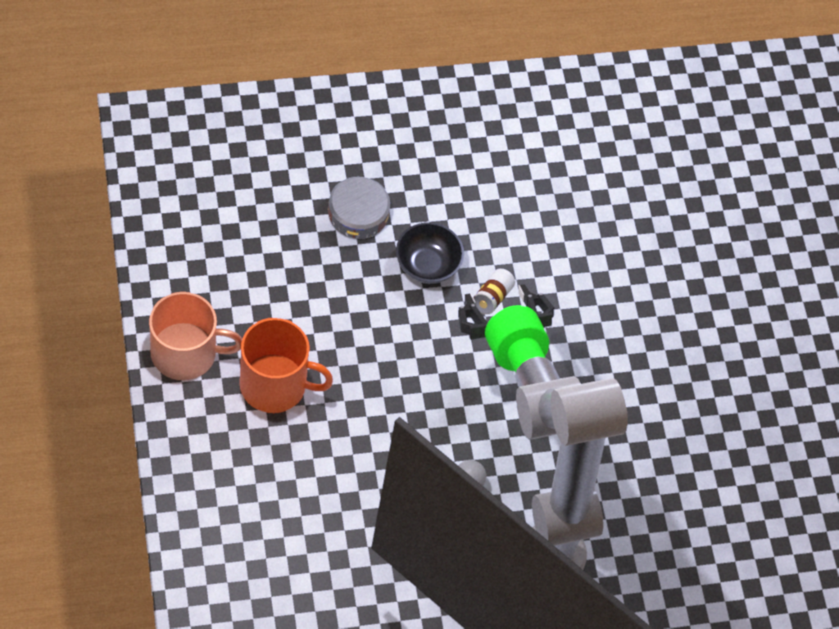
> Looking from the camera, how much further away is the battery @ (494, 291) than the spot at pixel (541, 619)?
0.37 meters
> Which is nearer to us in this shot, the spot at pixel (606, 608) or the spot at pixel (802, 110)?
The spot at pixel (606, 608)
> What's the range from the camera to the spot at pixel (205, 525)?
2.82 meters
> The can @ (359, 207): less than 1 meter from camera?
Nope
> How far does the mug @ (277, 365) lie from the point of view of this shot?
2.93 meters
> Depth estimate for the spot at pixel (241, 337), please.
2.88 meters
> Looking at this photo, what's the depth of the spot at pixel (306, 345)?
2.84 meters
